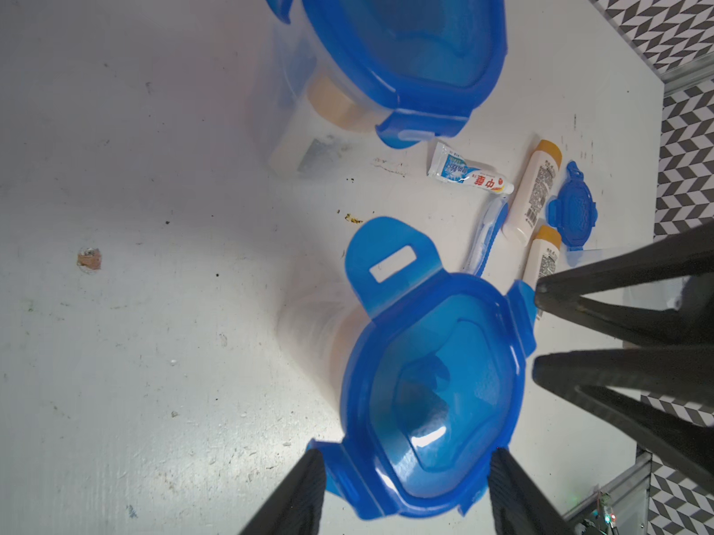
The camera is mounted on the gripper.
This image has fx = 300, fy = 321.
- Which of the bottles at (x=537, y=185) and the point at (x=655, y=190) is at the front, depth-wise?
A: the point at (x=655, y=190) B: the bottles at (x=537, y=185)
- B
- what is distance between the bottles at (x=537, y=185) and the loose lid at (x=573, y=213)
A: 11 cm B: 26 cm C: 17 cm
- A
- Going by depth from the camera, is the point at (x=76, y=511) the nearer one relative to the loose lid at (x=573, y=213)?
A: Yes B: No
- A
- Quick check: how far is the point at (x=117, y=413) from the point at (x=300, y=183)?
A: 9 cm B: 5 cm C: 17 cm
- C
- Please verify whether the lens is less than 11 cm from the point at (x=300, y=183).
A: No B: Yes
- A
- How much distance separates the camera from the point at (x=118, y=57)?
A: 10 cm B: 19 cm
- B
